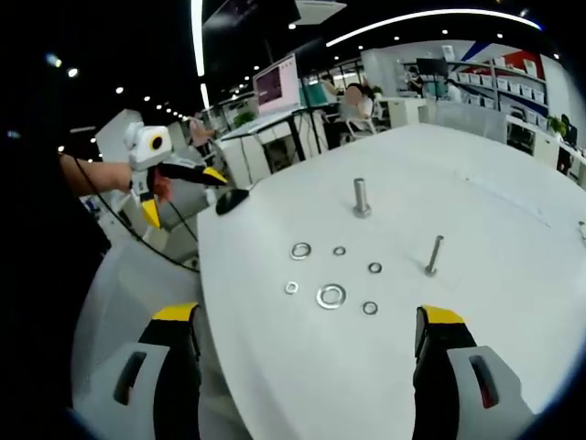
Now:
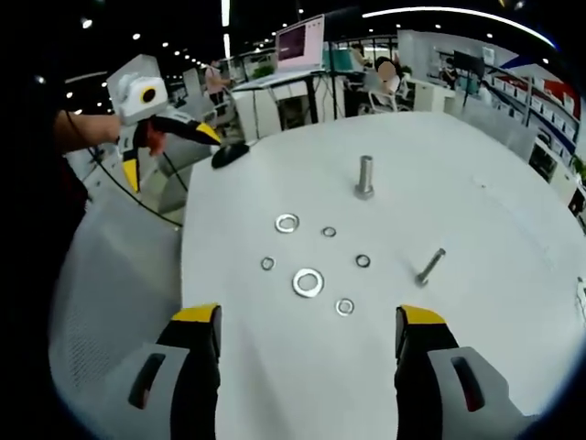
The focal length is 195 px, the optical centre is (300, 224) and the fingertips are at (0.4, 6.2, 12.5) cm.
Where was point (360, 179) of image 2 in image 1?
[357, 200]
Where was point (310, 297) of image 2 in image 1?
[335, 308]
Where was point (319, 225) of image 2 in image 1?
[329, 247]
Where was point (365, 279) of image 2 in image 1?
[381, 282]
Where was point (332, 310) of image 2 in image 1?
[357, 314]
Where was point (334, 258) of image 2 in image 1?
[349, 271]
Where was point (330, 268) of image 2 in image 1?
[347, 280]
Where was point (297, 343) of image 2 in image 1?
[331, 350]
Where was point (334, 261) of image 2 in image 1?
[350, 274]
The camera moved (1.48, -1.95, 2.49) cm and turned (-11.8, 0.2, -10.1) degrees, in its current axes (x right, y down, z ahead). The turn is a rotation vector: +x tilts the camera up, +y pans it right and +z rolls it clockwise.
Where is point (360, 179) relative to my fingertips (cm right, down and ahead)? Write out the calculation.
Match in image 1: (357, 200)
Lens distortion: too large to triangulate
Depth by eye ≈ 27.1 cm
Right of the camera ≈ 8.8 cm
Down from the camera ≈ -6.6 cm
From the fingertips = (right, down, depth) − fingertips = (8.8, -6.6, 27.1) − (0.4, 6.2, 12.5) = (8.4, -12.8, 14.6) cm
Between the fingers? no
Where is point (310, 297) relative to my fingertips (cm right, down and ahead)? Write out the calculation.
Match in image 1: (335, 308)
Lens distortion: too large to triangulate
Depth by eye ≈ 19.4 cm
Right of the camera ≈ 1.1 cm
Down from the camera ≈ 7.7 cm
From the fingertips = (right, down, depth) − fingertips = (1.1, 7.7, 19.4) − (0.4, 6.2, 12.5) = (0.7, 1.5, 6.9) cm
Between the fingers? no
